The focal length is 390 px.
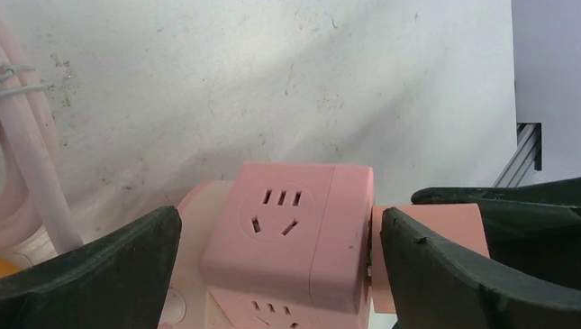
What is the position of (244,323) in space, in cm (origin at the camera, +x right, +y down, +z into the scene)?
(-1.9, 6.6, 16.0)

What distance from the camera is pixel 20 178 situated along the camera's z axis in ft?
0.352

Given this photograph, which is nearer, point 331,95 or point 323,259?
point 323,259

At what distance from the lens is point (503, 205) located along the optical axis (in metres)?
0.163

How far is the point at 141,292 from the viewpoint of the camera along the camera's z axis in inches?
4.53

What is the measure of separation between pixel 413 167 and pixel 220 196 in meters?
0.261

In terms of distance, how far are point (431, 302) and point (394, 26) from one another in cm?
28.3

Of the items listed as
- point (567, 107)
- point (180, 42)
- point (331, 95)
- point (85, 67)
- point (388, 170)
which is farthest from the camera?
point (567, 107)

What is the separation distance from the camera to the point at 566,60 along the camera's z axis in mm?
552

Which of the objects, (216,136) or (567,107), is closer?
(216,136)

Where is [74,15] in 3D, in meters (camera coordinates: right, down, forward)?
(-0.093, -0.064, 0.168)

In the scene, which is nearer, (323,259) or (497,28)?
(323,259)

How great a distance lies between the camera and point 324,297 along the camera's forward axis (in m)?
0.130

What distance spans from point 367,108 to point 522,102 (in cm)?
44.1

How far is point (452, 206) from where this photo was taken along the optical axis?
154mm

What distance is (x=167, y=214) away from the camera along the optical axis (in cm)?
13.9

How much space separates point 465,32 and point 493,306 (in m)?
0.418

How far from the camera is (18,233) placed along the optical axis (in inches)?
4.76

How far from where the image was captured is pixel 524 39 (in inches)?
22.50

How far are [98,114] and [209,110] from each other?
0.059 m

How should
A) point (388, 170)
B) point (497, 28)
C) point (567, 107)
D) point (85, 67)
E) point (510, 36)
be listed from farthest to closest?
point (567, 107), point (510, 36), point (497, 28), point (388, 170), point (85, 67)

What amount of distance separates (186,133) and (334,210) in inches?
4.13

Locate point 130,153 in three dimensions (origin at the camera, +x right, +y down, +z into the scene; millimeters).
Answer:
(-80, -5, 194)
